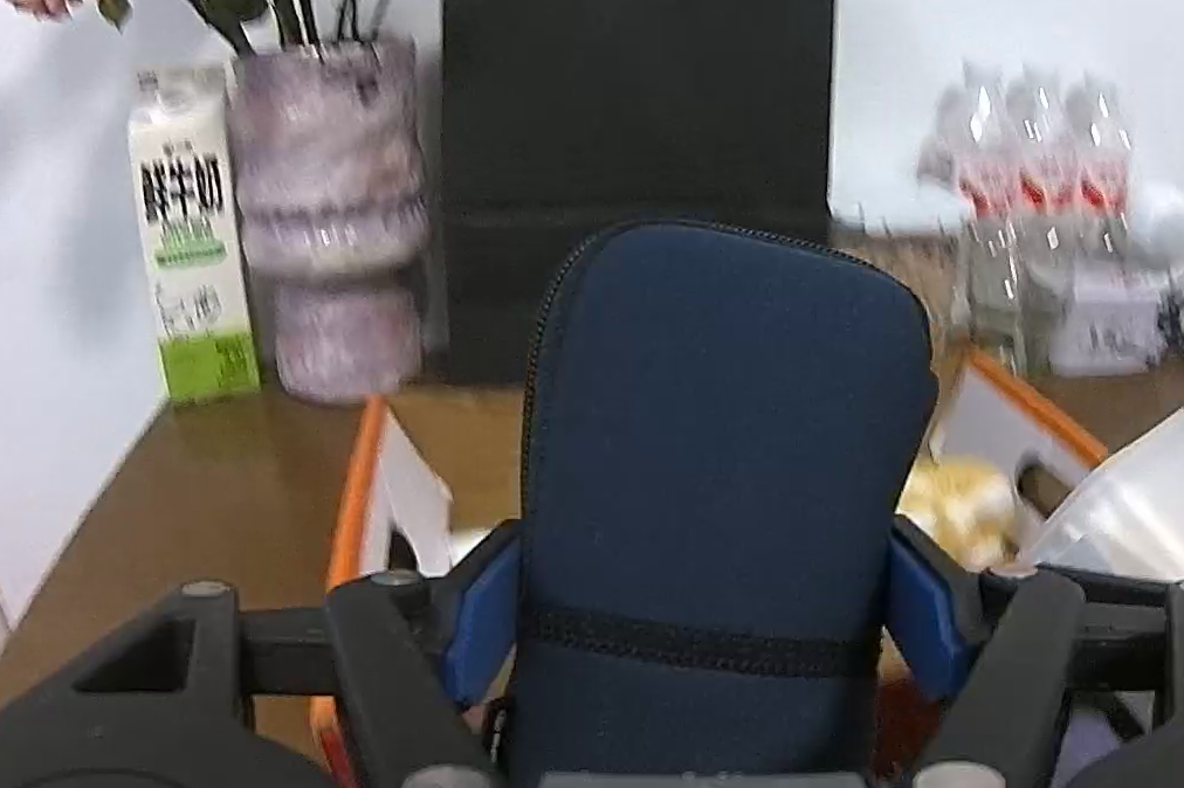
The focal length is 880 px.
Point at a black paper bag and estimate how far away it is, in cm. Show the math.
Pixel: (640, 99)
Opposite edges: (441, 143), (829, 151)
Size in pixels = √((829 - 441)² + (151 - 143)²) = 388 px
Physical size ≈ 25.0 cm
Distance = focal length · physical size / size in pixels = 880 · 25.0 / 388 = 56.7 cm
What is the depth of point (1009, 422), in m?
0.446
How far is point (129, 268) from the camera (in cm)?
60.9
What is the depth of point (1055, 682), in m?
0.075
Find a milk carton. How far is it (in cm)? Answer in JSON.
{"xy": [190, 251], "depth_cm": 52.4}
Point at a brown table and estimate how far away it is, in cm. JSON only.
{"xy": [131, 509], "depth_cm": 42.5}
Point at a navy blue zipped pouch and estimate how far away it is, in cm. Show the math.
Pixel: (728, 427)
Opposite edges: (522, 495), (888, 567)
Size in pixels = √((888 - 522)² + (567 - 495)²) = 373 px
Physical size ≈ 5.9 cm
Distance = focal length · physical size / size in pixels = 880 · 5.9 / 373 = 13.9 cm
